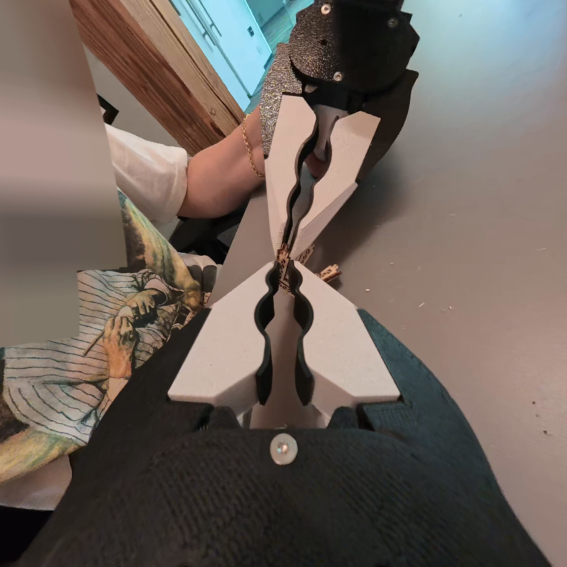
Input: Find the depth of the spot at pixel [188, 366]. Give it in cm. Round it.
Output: 7 centimeters
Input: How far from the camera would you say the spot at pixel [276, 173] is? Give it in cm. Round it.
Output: 15 centimeters
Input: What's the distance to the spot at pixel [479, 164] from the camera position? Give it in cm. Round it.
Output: 16 centimeters
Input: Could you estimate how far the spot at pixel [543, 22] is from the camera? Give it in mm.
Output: 196 millimeters
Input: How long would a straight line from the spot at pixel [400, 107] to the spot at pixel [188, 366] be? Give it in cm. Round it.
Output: 18 centimeters
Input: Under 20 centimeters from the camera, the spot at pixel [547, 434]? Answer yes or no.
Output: yes
